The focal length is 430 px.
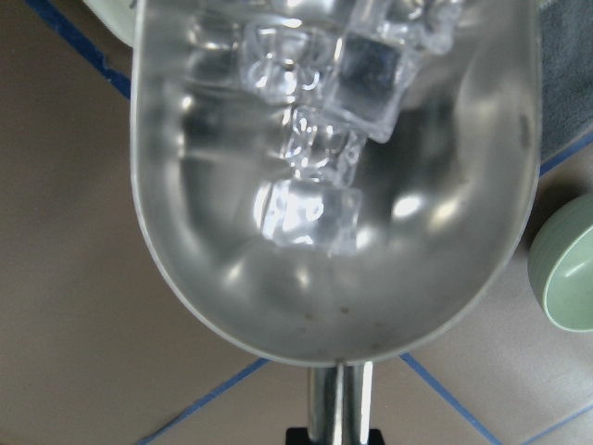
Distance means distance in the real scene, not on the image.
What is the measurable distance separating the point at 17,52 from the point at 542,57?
0.32 meters

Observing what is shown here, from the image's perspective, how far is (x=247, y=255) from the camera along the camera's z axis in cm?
13.2

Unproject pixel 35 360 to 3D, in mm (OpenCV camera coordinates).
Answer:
(-217, 115, 353)

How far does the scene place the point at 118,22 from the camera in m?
0.23

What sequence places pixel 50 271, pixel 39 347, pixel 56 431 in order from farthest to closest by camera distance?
pixel 56 431
pixel 39 347
pixel 50 271

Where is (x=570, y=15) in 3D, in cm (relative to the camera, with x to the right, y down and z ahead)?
(17.7, -13.3, 27.6)

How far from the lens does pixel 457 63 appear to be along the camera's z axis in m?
0.15

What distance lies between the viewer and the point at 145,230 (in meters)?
0.12

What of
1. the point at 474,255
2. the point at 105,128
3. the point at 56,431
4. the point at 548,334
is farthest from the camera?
the point at 548,334

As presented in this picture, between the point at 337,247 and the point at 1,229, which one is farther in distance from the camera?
the point at 1,229

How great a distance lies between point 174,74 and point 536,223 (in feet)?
1.12

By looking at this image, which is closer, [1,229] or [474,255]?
[474,255]

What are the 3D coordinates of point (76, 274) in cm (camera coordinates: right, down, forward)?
(-16.4, 4.0, 31.7)

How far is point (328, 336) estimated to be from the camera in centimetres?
10.6

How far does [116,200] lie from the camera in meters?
0.29

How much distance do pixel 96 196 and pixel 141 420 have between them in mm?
247

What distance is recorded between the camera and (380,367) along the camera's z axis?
438 millimetres

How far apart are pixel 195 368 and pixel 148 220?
12.00 inches

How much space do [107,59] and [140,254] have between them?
0.452 ft

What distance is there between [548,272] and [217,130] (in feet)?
0.97

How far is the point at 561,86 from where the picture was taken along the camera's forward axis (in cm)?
30.0

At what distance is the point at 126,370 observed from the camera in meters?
0.38

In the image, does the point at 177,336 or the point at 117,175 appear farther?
the point at 177,336
